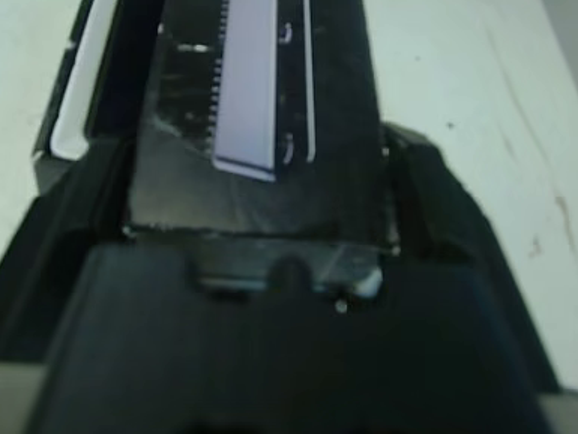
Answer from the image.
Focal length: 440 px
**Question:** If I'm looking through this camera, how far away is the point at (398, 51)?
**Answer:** Approximately 22.0 centimetres.

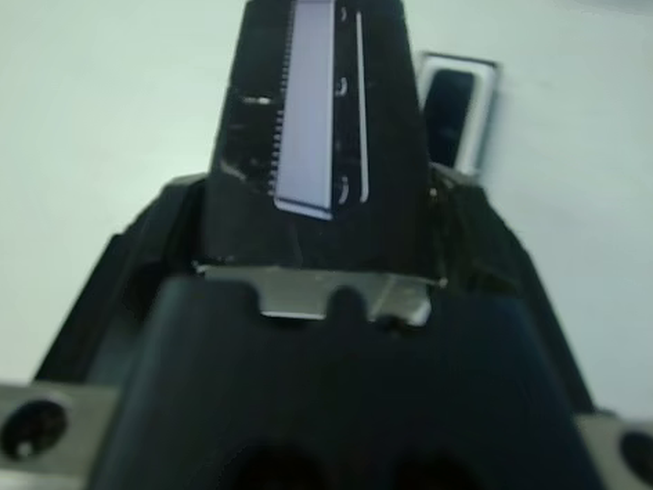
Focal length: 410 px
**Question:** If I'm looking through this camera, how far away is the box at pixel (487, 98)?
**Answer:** Approximately 25.5 centimetres.

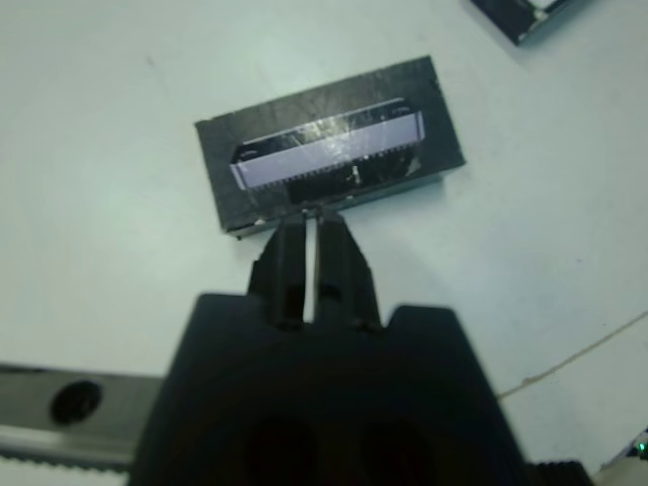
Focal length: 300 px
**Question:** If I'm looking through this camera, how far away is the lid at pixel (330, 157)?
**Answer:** Approximately 14.4 centimetres.

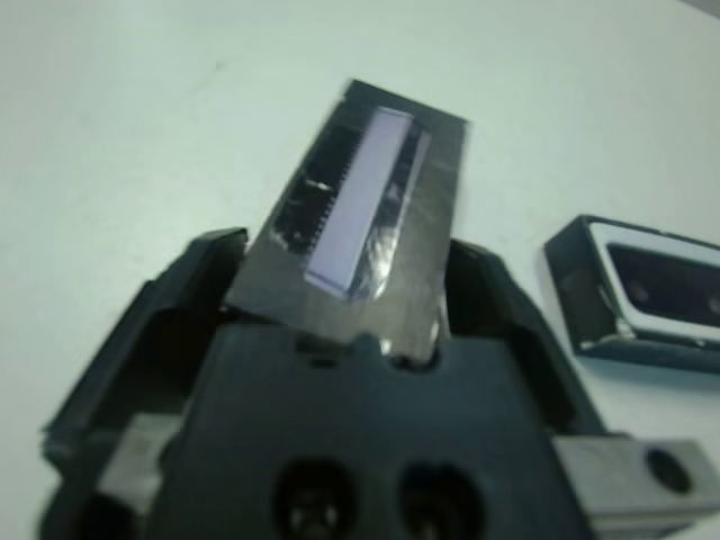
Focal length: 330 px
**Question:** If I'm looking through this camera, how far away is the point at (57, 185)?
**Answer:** Approximately 12.3 centimetres.

